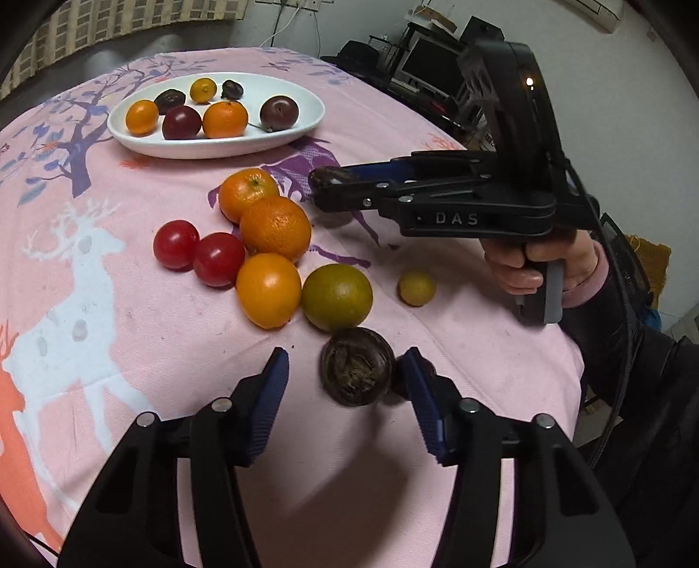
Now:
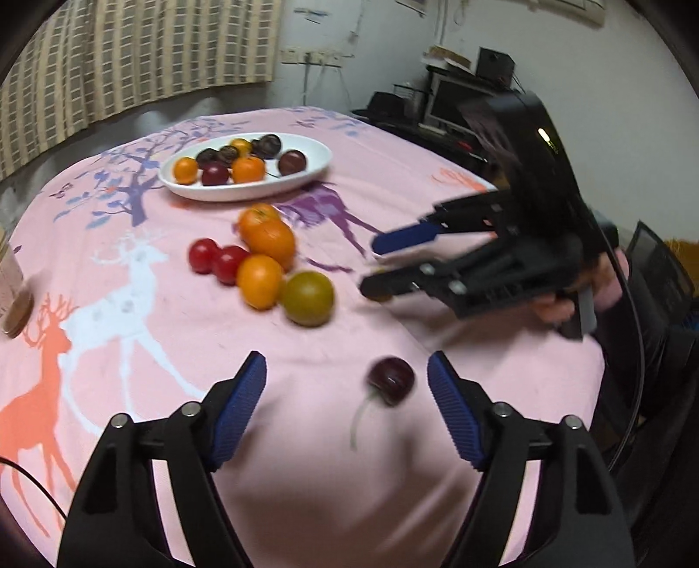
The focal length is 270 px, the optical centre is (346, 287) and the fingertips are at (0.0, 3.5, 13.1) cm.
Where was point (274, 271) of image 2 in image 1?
[292, 277]
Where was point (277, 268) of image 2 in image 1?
[294, 273]
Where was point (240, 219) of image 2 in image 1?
[220, 187]
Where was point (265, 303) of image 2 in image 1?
[279, 322]
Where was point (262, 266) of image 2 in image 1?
[275, 271]
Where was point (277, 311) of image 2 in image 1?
[295, 325]
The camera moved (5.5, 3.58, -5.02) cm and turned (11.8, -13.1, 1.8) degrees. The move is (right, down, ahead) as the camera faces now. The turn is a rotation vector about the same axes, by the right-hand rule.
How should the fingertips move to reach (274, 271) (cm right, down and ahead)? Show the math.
Match in image 1: (292, 277)
Lens distortion: small
Corrected for the turn = (292, 277) rotated by (-11.8, 13.1, -1.8) degrees = (355, 334)
Parallax in x = 355 − 274 = 81 px
Pixels from centre = 355 − 346 = 9 px
Depth = (focal length × move right − pixels from centre × move ahead) ÷ parallax = (270 × 5.5 − 9 × (-5.02)) ÷ 81 = (1485 − (-45.18)) ÷ 81 = 1530.18 ÷ 81 = 18.9 cm
Right of the camera = (x − centre x) × depth ÷ focal length = (274 − 346) × 18.9 ÷ 270 = -5.0 cm
Down from the camera = (y − centre y) × depth ÷ focal length = (271 − 287) × 18.9 ÷ 270 = -1.1 cm
From the fingertips = (right, down, depth) − fingertips = (-5.0, -1.1, 18.9) − (0.0, 3.5, 13.1) = (-5.0, -4.6, 5.8) cm
Between the fingers? no
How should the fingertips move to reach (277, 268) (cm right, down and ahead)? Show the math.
Match in image 1: (294, 273)
Lens distortion: small
Corrected for the turn = (294, 273) rotated by (-11.8, 13.1, -1.8) degrees = (357, 330)
Parallax in x = 357 − 277 = 80 px
Pixels from centre = 357 − 346 = 11 px
Depth = (focal length × move right − pixels from centre × move ahead) ÷ parallax = (270 × 5.5 − 11 × (-5.02)) ÷ 80 = (1485 − (-55.22)) ÷ 80 = 1540.22 ÷ 80 = 19.3 cm
Right of the camera = (x − centre x) × depth ÷ focal length = (277 − 346) × 19.3 ÷ 270 = -4.9 cm
Down from the camera = (y − centre y) × depth ÷ focal length = (268 − 287) × 19.3 ÷ 270 = -1.4 cm
From the fingertips = (right, down, depth) − fingertips = (-4.9, -1.4, 19.3) − (0.0, 3.5, 13.1) = (-4.9, -4.9, 6.2) cm
Between the fingers? no
